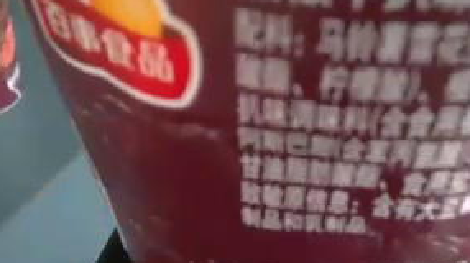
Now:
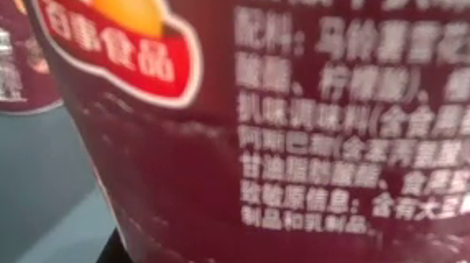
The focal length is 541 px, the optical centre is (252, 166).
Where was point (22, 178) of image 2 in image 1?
out of view
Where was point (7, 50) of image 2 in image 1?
out of view
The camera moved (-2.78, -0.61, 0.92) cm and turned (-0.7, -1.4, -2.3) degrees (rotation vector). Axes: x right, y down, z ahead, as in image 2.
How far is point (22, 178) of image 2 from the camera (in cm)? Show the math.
Match in image 1: out of view, so can't triangulate
Depth by eye ≈ 30.3 cm
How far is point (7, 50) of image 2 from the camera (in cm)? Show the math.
Match in image 1: out of view, so can't triangulate
Depth by eye ≈ 31.0 cm
